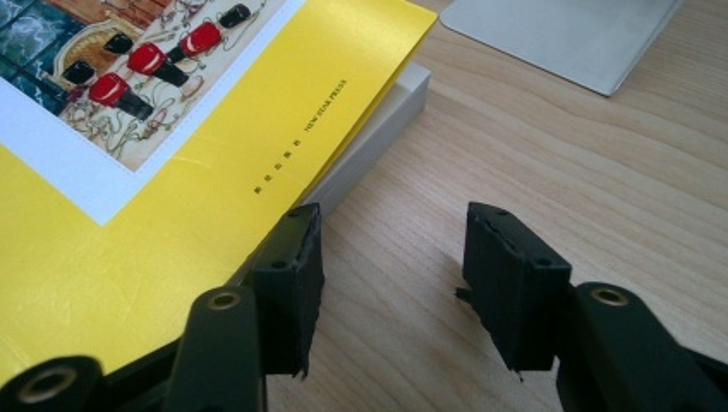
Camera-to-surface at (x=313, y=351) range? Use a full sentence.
The surface at (x=313, y=351) has a depth from the camera of 9.7 centimetres.

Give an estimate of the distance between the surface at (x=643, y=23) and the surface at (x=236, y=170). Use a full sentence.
The estimated distance from the surface at (x=236, y=170) to the surface at (x=643, y=23) is 19.8 centimetres.

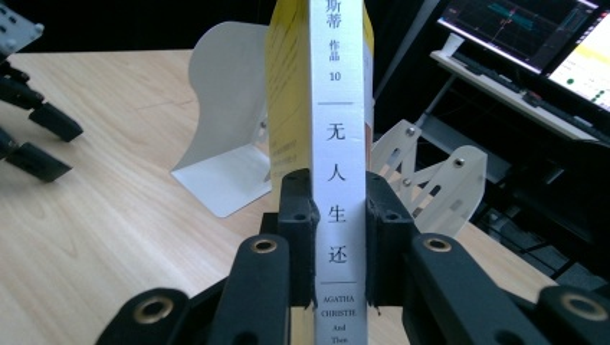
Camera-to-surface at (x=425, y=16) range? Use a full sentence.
The surface at (x=425, y=16) has a depth from the camera of 190.1 centimetres.

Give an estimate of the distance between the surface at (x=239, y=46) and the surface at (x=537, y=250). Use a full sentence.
The estimated distance from the surface at (x=537, y=250) to the surface at (x=239, y=46) is 221.6 centimetres.

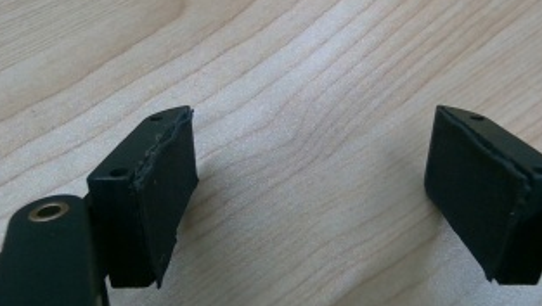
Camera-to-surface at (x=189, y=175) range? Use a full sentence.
The surface at (x=189, y=175) has a depth from the camera of 9.3 centimetres.

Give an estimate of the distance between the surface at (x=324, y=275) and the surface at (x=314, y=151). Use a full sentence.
The estimated distance from the surface at (x=314, y=151) to the surface at (x=324, y=275) is 3.5 centimetres.

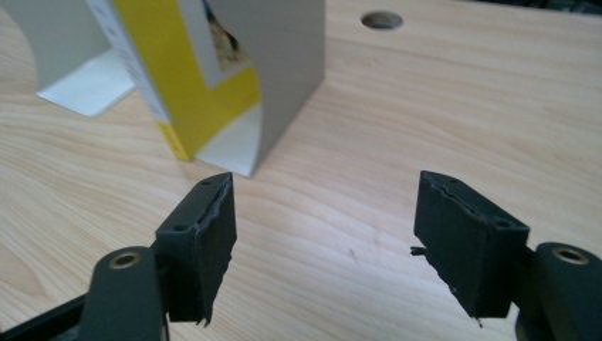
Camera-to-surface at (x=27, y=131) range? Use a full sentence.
The surface at (x=27, y=131) has a depth from the camera of 27.5 centimetres.

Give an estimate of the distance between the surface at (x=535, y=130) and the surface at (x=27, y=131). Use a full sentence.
The estimated distance from the surface at (x=27, y=131) to the surface at (x=535, y=130) is 43.2 centimetres.

